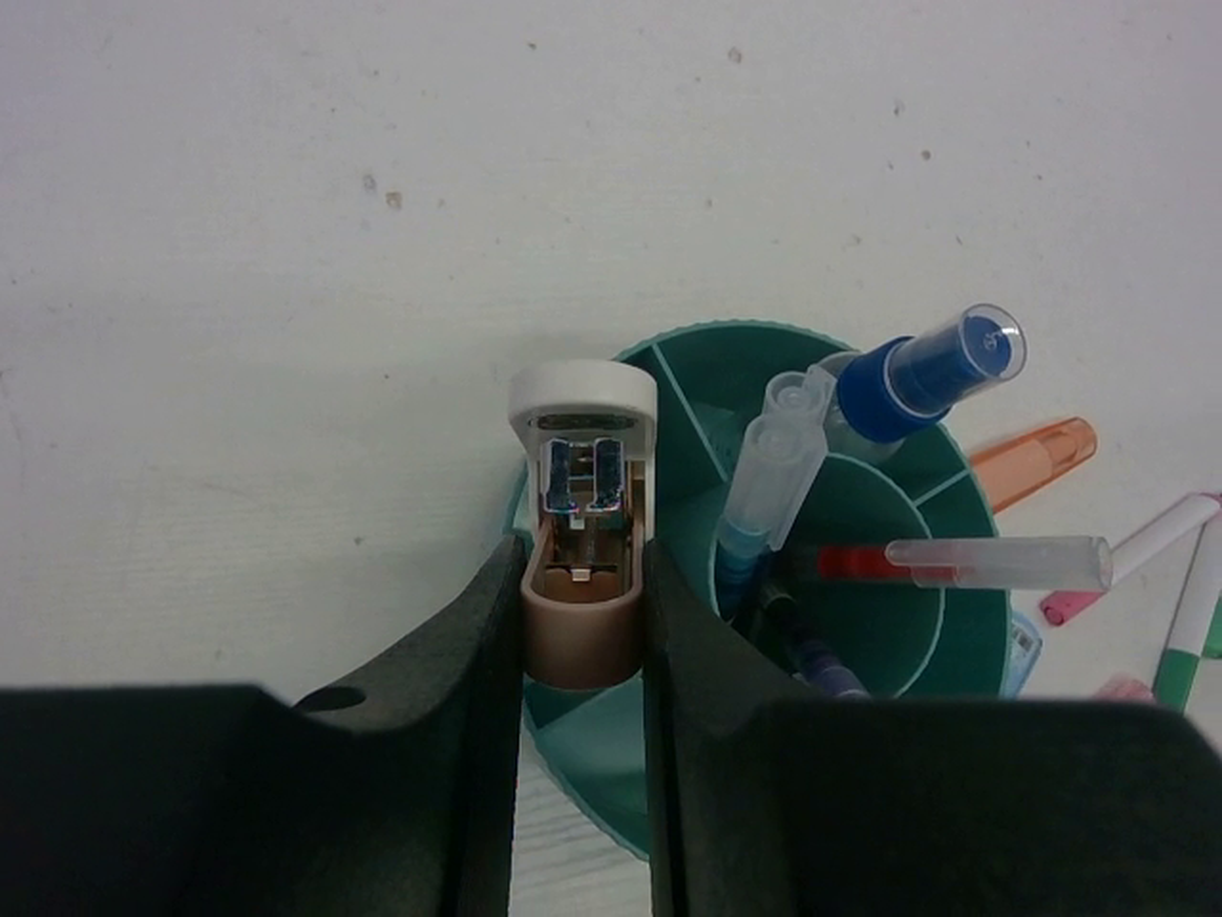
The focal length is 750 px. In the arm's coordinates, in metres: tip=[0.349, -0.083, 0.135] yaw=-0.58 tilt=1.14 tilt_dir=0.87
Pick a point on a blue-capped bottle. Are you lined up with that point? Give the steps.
Blue-capped bottle: pixel (902, 386)
Spot straight below the gripper: (581, 587)
Error right in the picture ≈ 0.069 m
Error up in the picture ≈ 0.045 m
Picture right, in the arm's axes = (cos(yaw), sin(yaw)) = (cos(-0.58), sin(-0.58)) = (0.836, -0.548)
Picture up, in the arm's axes = (-sin(yaw), cos(yaw)) = (0.548, 0.836)
Move = error right × picture right + error up × picture up = 0.069 × (0.836, -0.548) + 0.045 × (0.548, 0.836) = (0.082, 0.000) m
Target = tip + move = (0.349, -0.083) + (0.082, 0.000) = (0.431, -0.083) m
Length of the move = √(0.082² + 0.000²) = 0.082 m
Lined up (within 0.02 m)? 0.082 ≥ 0.02, so no
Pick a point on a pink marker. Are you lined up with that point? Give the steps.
Pink marker: pixel (1190, 516)
Spot straight below the gripper: (581, 587)
Error right in the picture ≈ 0.335 m
Error up in the picture ≈ 0.058 m
Picture right, in the arm's axes = (cos(yaw), sin(yaw)) = (cos(-0.58), sin(-0.58)) = (0.836, -0.548)
Picture up, in the arm's axes = (-sin(yaw), cos(yaw)) = (0.548, 0.836)
Move = error right × picture right + error up × picture up = 0.335 × (0.836, -0.548) + 0.058 × (0.548, 0.836) = (0.312, -0.135) m
Target = tip + move = (0.349, -0.083) + (0.312, -0.135) = (0.661, -0.218) m
Length of the move = √(0.312² + (-0.135)²) = 0.340 m
Lined up (within 0.02 m)? 0.340 ≥ 0.02, so no
